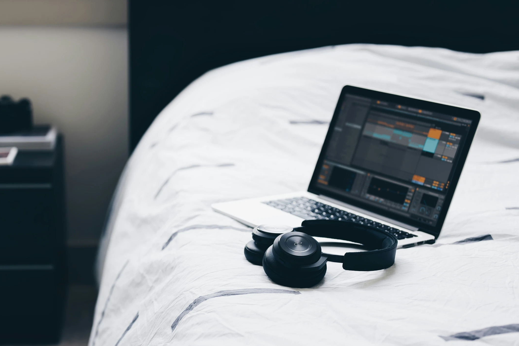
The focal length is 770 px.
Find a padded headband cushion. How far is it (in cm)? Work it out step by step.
Location: (359, 236)
Opposite edges: (304, 221), (395, 258)
Size in the image = sqrt((395 - 304)^2 + (258 - 221)^2) = 98 px
Physical size: about 13.1 cm
Distance from the camera = focal length * physical size / size in the image = 770 * 13.1 / 98 = 102.9 cm
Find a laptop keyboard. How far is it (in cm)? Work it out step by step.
Location: (329, 214)
Opposite edges: (263, 202), (416, 236)
Size in the image = sqrt((416 - 263)^2 + (236 - 202)^2) = 157 px
Physical size: about 24.6 cm
Distance from the camera = focal length * physical size / size in the image = 770 * 24.6 / 157 = 120.6 cm
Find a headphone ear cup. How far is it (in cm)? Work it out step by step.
Location: (289, 273)
Opposite edges: (261, 263), (318, 282)
Size in the image = sqrt((318 - 261)^2 + (282 - 263)^2) = 60 px
Physical size: about 7.3 cm
Distance from the camera = focal length * physical size / size in the image = 770 * 7.3 / 60 = 93.7 cm
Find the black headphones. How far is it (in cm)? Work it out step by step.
Location: (307, 255)
Opposite edges: (244, 253), (396, 246)
Size in the image = sqrt((396 - 244)^2 + (253 - 246)^2) = 152 px
Physical size: about 18.9 cm
Distance from the camera = focal length * physical size / size in the image = 770 * 18.9 / 152 = 95.7 cm
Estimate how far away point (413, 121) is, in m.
1.194
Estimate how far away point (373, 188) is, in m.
1.211
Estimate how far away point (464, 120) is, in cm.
112.7
